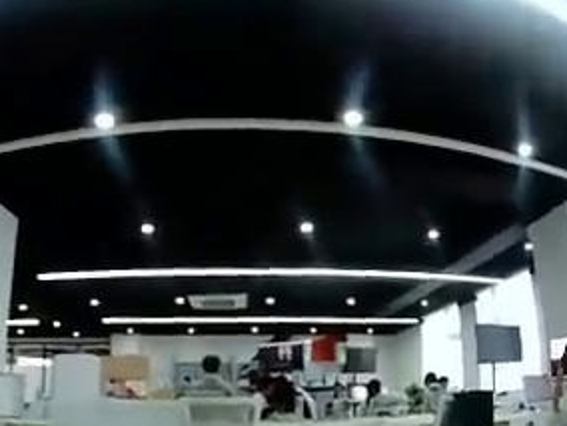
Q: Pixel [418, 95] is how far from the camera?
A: 10.0 ft.
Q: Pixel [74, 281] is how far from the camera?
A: 15.5 ft.
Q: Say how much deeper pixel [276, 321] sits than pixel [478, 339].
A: 5.3 ft.
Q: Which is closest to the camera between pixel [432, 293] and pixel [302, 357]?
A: Pixel [302, 357].
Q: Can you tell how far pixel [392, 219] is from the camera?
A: 15.9 ft.
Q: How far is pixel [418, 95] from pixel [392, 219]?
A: 6.6 ft.
